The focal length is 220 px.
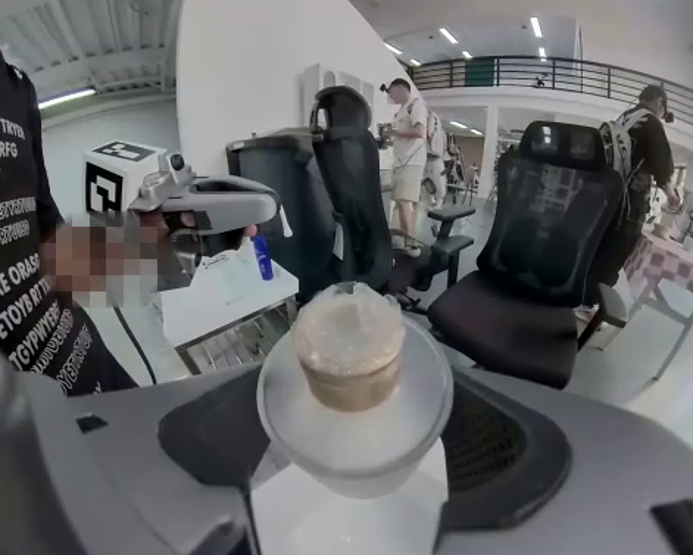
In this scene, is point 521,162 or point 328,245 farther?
point 328,245

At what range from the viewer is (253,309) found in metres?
0.752

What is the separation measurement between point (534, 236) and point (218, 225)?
1046 mm

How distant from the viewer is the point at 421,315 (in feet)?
4.463

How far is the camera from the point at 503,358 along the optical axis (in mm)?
550

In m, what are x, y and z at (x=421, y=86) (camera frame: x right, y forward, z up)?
(2.014, 4.613, 5.217)

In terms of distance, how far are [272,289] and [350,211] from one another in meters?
0.430

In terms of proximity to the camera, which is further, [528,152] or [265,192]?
[528,152]

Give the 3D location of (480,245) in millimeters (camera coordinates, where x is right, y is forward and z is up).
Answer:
(1684, 2498, 388)

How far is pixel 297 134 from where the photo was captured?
944mm

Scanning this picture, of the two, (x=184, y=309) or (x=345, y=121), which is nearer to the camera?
(x=345, y=121)

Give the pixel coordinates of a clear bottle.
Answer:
(349, 352)

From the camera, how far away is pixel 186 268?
21.4cm

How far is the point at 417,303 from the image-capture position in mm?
1047

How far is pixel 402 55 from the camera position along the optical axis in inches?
169.53

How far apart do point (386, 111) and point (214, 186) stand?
11.520 ft

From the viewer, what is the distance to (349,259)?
37.50 inches

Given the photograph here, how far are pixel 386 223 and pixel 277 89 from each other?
2.159 m
